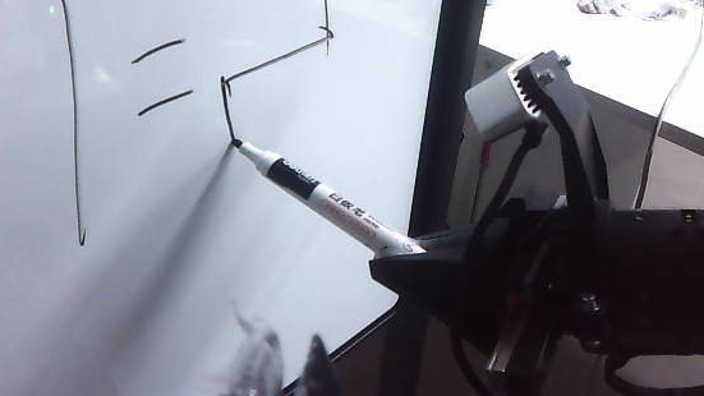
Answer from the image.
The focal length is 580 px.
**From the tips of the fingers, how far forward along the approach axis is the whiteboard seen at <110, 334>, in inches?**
6.5 inches.

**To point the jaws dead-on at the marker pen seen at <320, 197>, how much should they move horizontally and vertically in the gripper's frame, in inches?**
0.3 inches left, 4.3 inches down.

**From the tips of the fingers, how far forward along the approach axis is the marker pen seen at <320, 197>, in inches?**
7.7 inches.

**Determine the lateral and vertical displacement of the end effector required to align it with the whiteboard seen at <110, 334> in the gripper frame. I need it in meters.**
0.125 meters left, 0.183 meters down.

